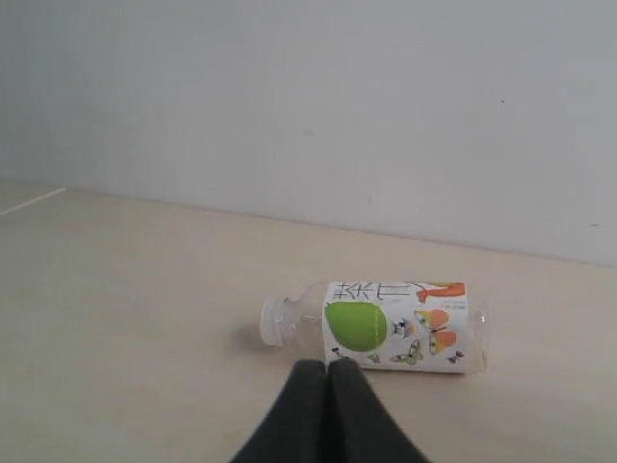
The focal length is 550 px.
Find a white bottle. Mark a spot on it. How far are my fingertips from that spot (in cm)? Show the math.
Where the fingertips would meet: at (330, 401), depth ≈ 12.0 cm
White bottle: at (389, 325), depth ≈ 42.3 cm
Forward = object depth - fingertip depth = 42.3 - 12.0 = 30.3 cm
Right of the fingertips ≈ 4.9 cm
Down from the fingertips ≈ 2.7 cm
Distance = sqrt(forward^2 + right^2 + down^2) = sqrt(30.3^2 + 4.9^2 + 2.7^2) = 30.8 cm
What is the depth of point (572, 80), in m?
0.518
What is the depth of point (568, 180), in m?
0.558
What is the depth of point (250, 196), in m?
0.774
